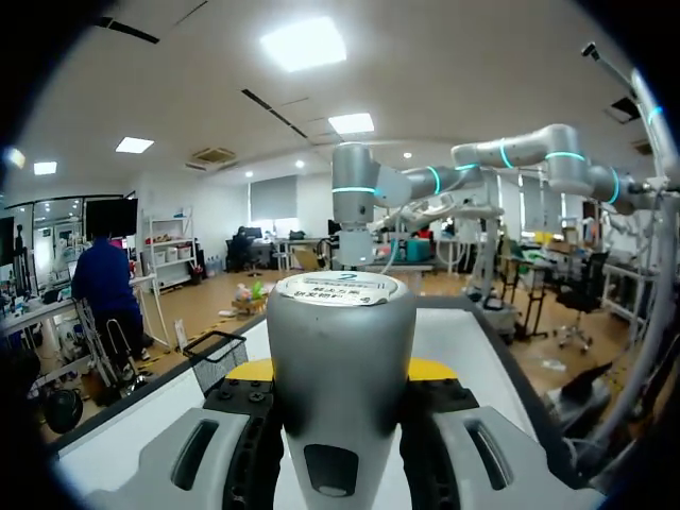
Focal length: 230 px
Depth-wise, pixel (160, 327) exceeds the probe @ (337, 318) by 2.0 m.
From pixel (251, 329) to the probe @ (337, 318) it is 0.6 m.
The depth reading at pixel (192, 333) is 2.0 m.
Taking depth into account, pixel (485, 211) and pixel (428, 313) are 1.6 m apart.
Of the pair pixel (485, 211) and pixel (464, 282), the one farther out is pixel (464, 282).
